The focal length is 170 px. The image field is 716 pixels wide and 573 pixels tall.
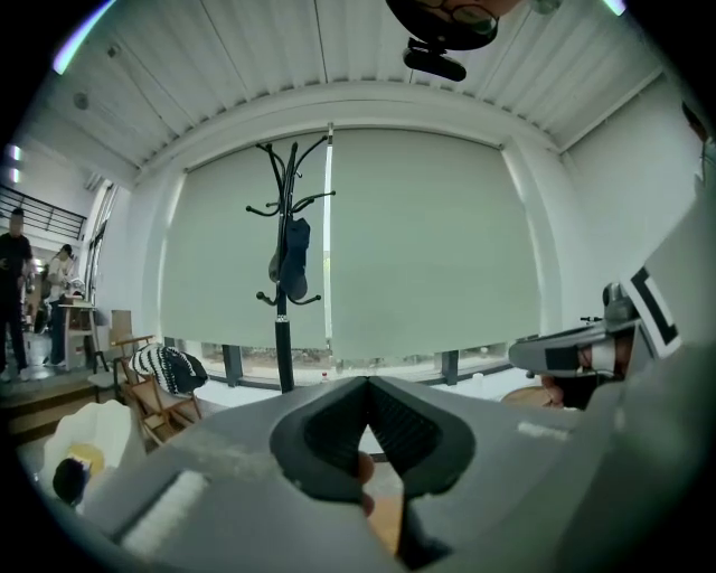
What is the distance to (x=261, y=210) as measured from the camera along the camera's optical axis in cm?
106.6

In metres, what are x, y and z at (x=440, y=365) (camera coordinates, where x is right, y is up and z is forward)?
(0.590, -0.571, 1.161)

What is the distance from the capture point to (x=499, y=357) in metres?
1.157

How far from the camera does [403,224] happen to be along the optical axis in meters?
1.056

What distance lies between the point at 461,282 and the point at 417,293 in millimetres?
321

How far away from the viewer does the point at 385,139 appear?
111.1 cm

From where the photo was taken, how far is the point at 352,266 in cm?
103.8

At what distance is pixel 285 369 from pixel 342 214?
0.964 meters

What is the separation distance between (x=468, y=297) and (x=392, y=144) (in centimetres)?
132.0

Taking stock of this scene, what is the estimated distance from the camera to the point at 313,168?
1.090 meters

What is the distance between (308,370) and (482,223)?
1727mm

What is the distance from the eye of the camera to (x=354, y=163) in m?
1.091

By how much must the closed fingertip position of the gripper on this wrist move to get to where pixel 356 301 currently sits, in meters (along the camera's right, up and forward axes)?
(-0.048, -0.013, 0.913)

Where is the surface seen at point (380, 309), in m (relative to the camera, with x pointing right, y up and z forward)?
(0.110, -0.115, 1.020)

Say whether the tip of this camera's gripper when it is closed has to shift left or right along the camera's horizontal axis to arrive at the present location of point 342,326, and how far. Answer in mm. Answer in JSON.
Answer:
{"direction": "left", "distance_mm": 131}

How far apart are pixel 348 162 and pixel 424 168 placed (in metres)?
0.585

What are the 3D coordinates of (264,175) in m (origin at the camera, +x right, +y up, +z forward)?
(-0.795, 0.938, 1.090)

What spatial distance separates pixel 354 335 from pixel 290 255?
0.673 m

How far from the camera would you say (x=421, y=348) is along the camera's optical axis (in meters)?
1.005

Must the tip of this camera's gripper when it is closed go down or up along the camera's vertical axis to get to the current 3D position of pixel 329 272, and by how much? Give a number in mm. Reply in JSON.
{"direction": "up", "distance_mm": 168}

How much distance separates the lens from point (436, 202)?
1068mm

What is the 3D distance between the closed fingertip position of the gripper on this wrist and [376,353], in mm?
957
